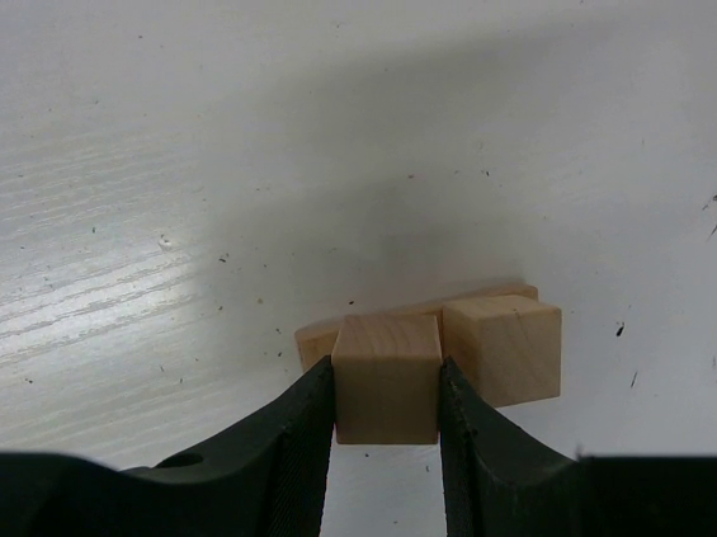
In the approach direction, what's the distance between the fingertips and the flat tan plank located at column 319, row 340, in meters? Around 0.016m forward.
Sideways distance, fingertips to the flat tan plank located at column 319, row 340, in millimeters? Looks like 23mm left.
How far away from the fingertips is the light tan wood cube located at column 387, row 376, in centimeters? The gap is 1.6cm.
